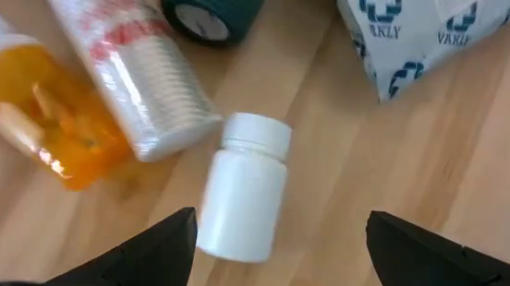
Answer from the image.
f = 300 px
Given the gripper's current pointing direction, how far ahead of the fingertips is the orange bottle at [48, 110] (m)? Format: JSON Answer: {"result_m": 0.044}
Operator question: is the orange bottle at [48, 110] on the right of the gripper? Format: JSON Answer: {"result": false}
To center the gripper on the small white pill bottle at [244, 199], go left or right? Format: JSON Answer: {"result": "left"}
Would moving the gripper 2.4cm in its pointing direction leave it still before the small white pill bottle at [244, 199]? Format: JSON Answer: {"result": true}
